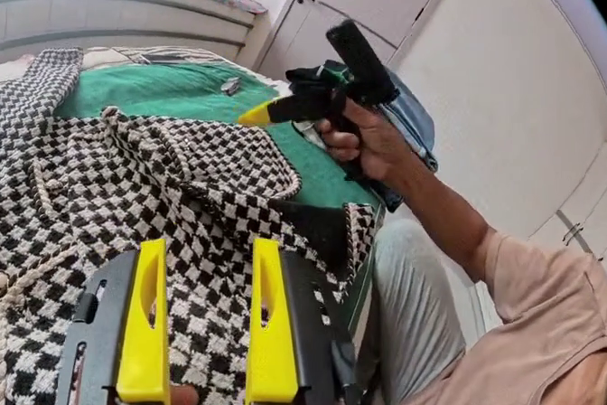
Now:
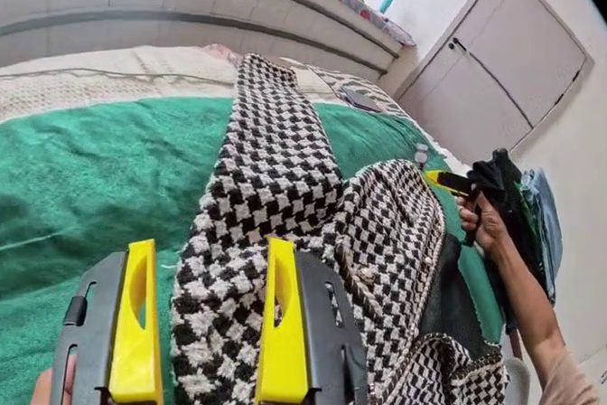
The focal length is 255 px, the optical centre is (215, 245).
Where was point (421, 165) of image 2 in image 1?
[230, 96]
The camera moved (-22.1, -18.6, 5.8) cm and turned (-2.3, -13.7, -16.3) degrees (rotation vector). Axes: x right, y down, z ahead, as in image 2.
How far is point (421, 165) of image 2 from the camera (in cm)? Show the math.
In image 1: (230, 96)
Lens distortion: too large to triangulate
Depth ≈ 49.3 cm
